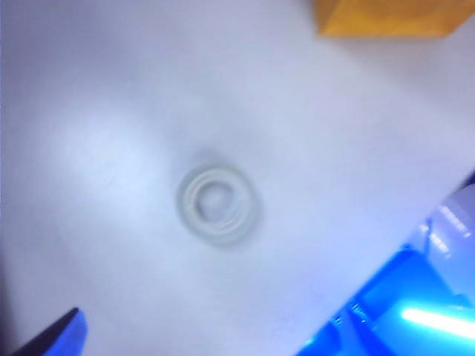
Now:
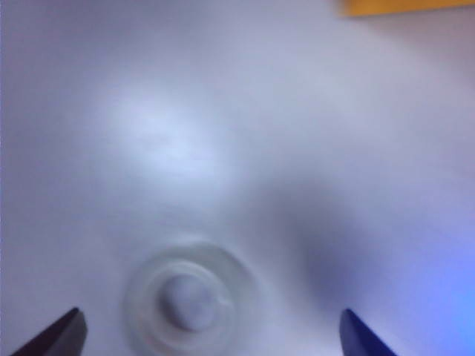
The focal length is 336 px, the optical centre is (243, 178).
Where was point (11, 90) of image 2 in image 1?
[91, 56]
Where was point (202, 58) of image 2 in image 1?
[230, 49]
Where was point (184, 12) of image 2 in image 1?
[219, 19]
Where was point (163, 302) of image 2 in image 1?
[201, 207]
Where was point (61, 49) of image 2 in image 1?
[132, 33]
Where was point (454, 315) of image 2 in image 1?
[385, 215]
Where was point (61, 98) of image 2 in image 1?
[130, 66]
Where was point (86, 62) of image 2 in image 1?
[149, 44]
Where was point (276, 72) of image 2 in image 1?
[278, 62]
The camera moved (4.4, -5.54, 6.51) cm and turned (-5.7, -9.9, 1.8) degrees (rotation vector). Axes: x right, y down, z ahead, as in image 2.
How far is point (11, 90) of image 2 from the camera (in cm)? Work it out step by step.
In image 1: (91, 56)
Lens distortion: small
Without the rotation = (91, 56) rotated by (5.7, 9.9, -1.8) degrees = (148, 30)
Shift in x = 148 − 11 = 137 px
Pixels from centre = 148 − 243 = -95 px
Depth = (focal length × move right − pixels from centre × move ahead) ÷ shift = (336 × 4.4 − (-95) × 6.51) ÷ 137 = (1478.4 − (-618.45)) ÷ 137 = 2096.85 ÷ 137 = 15.3 cm
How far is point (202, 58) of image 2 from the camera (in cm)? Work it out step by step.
In image 1: (230, 49)
Lens distortion: small
Without the rotation = (230, 49) rotated by (5.7, 9.9, -1.8) degrees = (284, 7)
Shift in x = 284 − 202 = 82 px
Pixels from centre = 284 − 243 = 41 px
Depth = (focal length × move right − pixels from centre × move ahead) ÷ shift = (336 × 4.4 − 41 × 6.51) ÷ 82 = (1478.4 − 266.91) ÷ 82 = 1211.49 ÷ 82 = 14.8 cm
